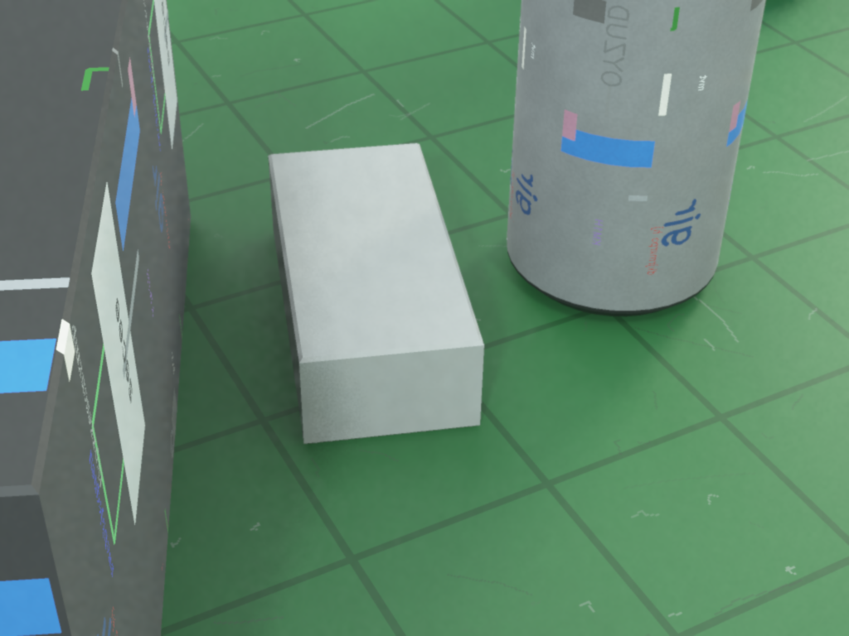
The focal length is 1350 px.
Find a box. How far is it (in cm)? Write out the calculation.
Location: (372, 296)
Edges: (283, 302), (461, 277)
Span in the image = sqrt((461 - 283)^2 + (302 - 277)^2) = 180 px
True span ≈ 4.0 cm
Depth = focal length * true span / span in the image = 1350 * 4.0 / 180 = 30.0 cm
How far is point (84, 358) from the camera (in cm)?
18.1
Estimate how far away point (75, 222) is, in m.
0.19
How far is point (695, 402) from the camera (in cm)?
30.3
